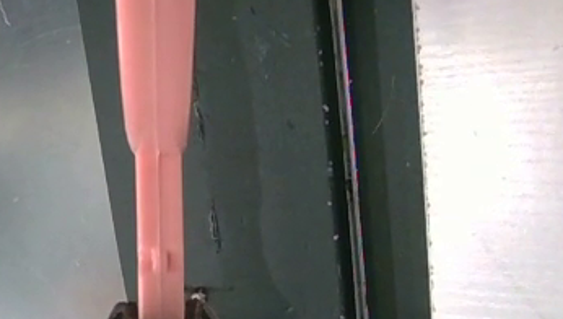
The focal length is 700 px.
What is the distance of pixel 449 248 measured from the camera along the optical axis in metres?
0.267

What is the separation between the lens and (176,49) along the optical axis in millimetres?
101

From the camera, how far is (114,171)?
352 mm

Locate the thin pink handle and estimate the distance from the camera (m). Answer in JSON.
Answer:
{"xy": [157, 83], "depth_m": 0.103}

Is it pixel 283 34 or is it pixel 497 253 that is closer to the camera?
pixel 497 253

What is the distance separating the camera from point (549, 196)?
24.5 centimetres

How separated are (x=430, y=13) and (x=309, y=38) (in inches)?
1.94

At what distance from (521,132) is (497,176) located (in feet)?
0.055

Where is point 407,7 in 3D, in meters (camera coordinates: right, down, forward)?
(0.042, -0.052, 0.259)

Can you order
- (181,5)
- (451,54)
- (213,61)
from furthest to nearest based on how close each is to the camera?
(213,61), (451,54), (181,5)

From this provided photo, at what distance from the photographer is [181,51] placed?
0.102 metres

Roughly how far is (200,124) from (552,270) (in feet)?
0.505

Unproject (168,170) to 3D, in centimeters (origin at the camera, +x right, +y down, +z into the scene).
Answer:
(-1.8, 0.2, 11.1)

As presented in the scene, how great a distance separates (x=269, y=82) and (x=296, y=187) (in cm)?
4.5

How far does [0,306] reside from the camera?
44.3 centimetres

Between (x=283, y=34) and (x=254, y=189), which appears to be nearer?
(x=283, y=34)

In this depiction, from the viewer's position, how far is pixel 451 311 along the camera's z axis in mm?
272

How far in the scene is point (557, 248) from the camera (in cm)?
24.7
